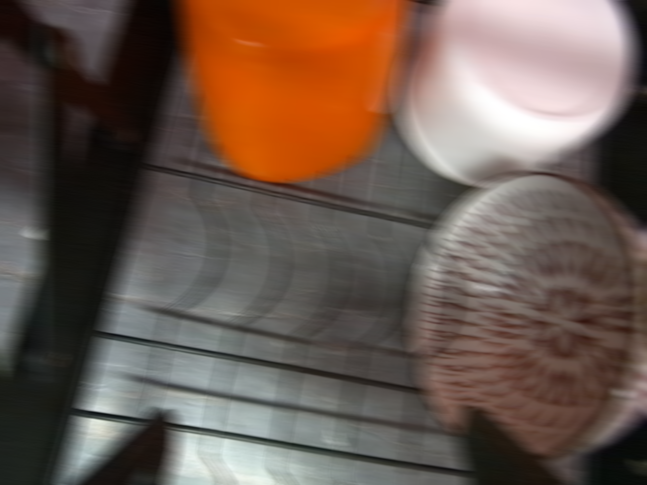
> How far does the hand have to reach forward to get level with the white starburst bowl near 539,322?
about 6.3 centimetres
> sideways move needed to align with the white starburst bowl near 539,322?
right: 12.0 centimetres
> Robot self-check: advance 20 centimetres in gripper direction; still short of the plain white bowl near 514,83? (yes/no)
no
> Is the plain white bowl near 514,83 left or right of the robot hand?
right
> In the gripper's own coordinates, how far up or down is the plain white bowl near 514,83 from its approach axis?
up: 9.3 centimetres
